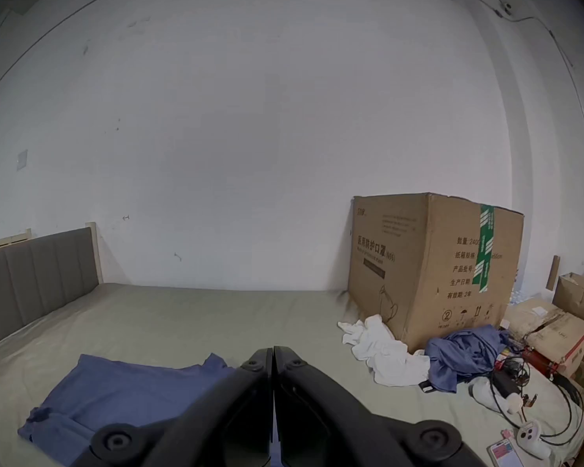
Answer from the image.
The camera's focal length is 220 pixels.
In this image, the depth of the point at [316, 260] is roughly 1157 millimeters.
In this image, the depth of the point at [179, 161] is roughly 1043 millimeters.
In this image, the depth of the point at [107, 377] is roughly 370 millimeters.
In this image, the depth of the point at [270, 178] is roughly 1090 millimeters.
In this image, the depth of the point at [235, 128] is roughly 1044 millimeters.
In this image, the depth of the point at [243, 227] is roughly 1110 millimeters.
